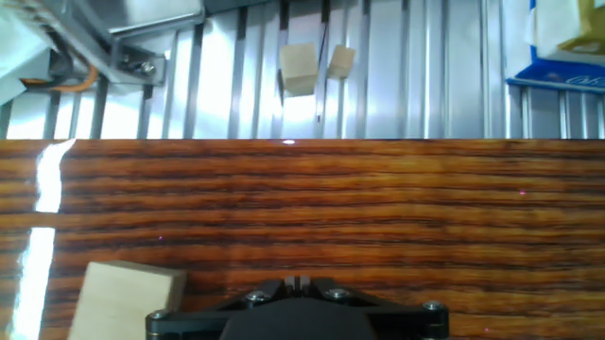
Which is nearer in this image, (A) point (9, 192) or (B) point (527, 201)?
(A) point (9, 192)

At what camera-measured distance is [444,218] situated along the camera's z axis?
1.296 feet

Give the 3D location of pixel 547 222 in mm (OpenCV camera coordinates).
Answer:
(227, 53, 402)

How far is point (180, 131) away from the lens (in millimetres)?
391

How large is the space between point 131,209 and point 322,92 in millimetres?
203

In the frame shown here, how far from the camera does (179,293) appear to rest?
0.344 m

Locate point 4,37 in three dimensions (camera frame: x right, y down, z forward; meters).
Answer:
(-0.233, -0.099, 0.329)

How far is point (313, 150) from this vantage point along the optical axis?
396 mm

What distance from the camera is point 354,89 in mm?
411

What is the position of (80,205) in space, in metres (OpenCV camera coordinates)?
(-0.195, 0.034, 0.373)

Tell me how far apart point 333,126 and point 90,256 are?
9.54 inches

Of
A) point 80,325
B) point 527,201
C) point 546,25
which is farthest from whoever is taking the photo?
point 527,201

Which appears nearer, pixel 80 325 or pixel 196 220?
pixel 80 325

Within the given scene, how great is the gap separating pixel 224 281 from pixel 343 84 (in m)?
0.213

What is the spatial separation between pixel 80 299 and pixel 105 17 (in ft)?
0.797

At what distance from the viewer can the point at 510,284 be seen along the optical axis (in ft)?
1.278

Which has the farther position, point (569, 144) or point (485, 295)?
point (569, 144)

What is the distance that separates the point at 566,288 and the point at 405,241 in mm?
155

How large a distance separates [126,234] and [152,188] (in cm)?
4.5

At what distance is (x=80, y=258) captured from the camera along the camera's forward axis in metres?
0.366

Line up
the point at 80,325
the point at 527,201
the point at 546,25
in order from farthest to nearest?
the point at 527,201
the point at 546,25
the point at 80,325

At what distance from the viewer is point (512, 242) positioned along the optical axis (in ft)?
1.300

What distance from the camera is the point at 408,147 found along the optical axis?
0.403 meters
